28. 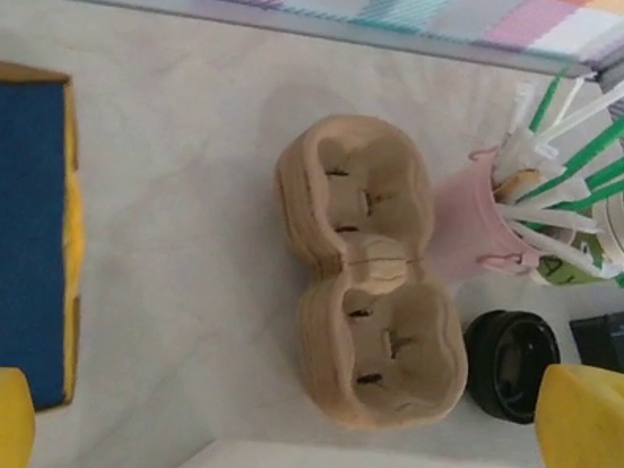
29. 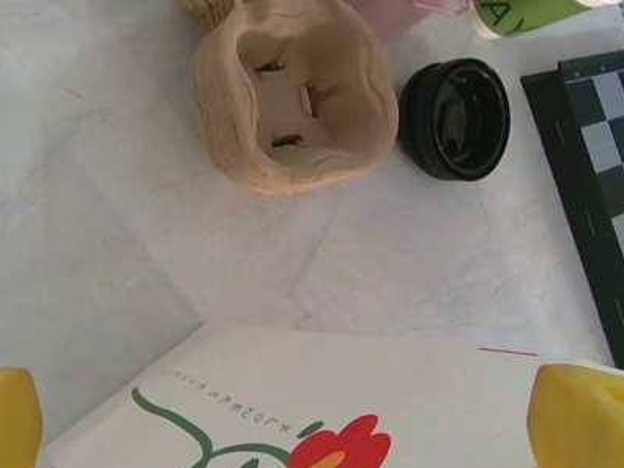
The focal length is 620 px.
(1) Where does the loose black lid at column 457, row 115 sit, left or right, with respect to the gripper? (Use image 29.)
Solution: right
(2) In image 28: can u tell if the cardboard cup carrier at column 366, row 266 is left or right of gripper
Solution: right
